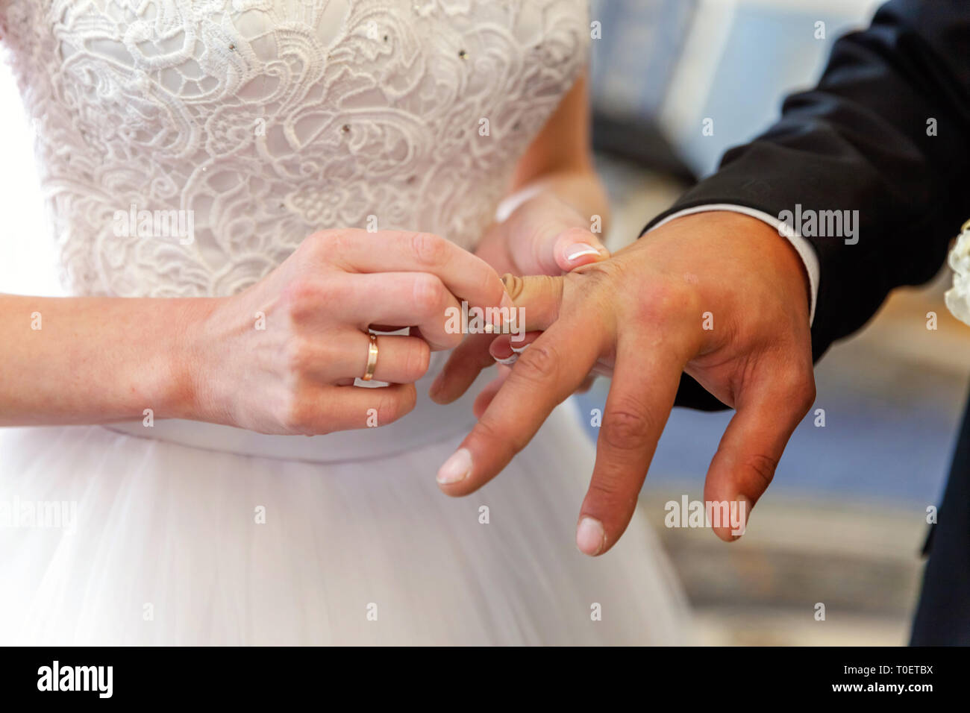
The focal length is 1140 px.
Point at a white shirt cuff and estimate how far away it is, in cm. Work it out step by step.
Position in the image: (780, 228)
Opposite edges: (685, 209), (818, 268)
Apparent size = √((818 − 685)² + (268 − 209)²) = 145 px
Physical size ≈ 6.5 cm
Distance = focal length × physical size ÷ apparent size = 1140 × 6.5 ÷ 145 = 51.1 cm
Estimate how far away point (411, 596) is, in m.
0.520
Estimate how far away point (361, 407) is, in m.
0.432
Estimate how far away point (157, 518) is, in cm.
49.6
